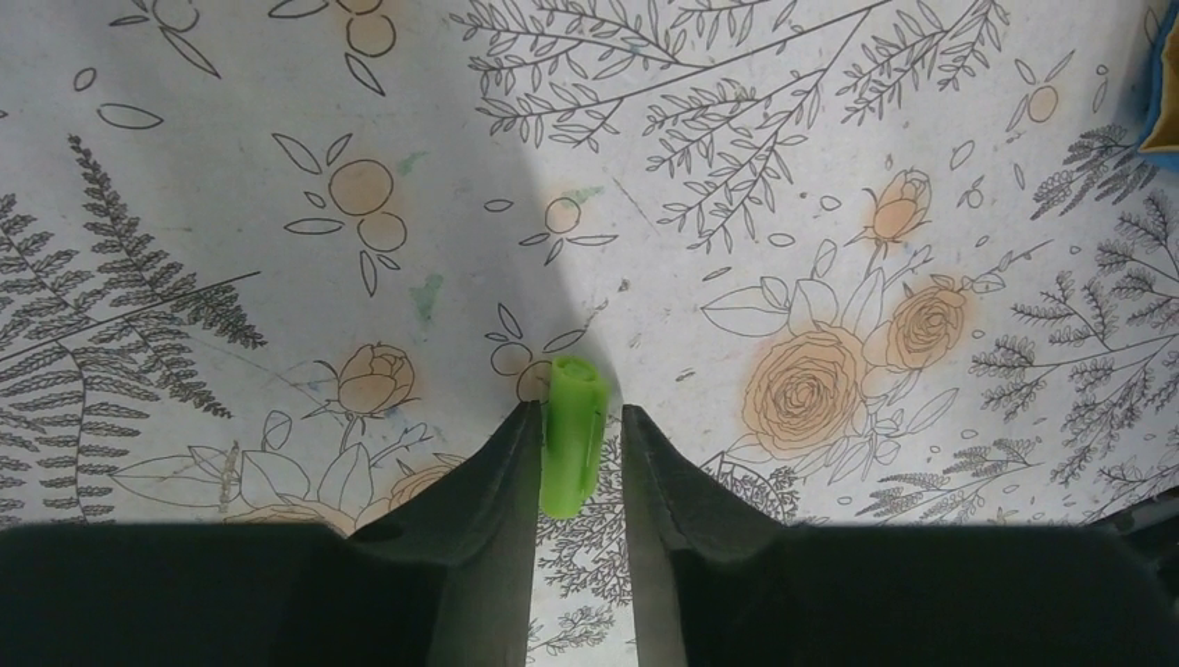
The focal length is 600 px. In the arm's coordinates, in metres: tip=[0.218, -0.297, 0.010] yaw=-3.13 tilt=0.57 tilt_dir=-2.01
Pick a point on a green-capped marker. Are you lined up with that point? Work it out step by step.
Green-capped marker: pixel (579, 389)
Where the gripper would land: (583, 415)
Error right in the picture ≈ -0.002 m
Error up in the picture ≈ 0.009 m
Picture right, in the arm's axes = (cos(yaw), sin(yaw)) = (cos(-3.13), sin(-3.13)) = (-1.000, -0.012)
Picture up, in the arm's axes = (-sin(yaw), cos(yaw)) = (0.012, -1.000)
Move = error right × picture right + error up × picture up = -0.002 × (-1.000, -0.012) + 0.009 × (0.012, -1.000) = (0.002, -0.009) m
New position = tip + move = (0.218, -0.297) + (0.002, -0.009) = (0.220, -0.306) m
Length of the move = √(0.002² + (-0.009)²) = 0.009 m
Lined up (within 0.02 m)? 0.009 < 0.02, so yes
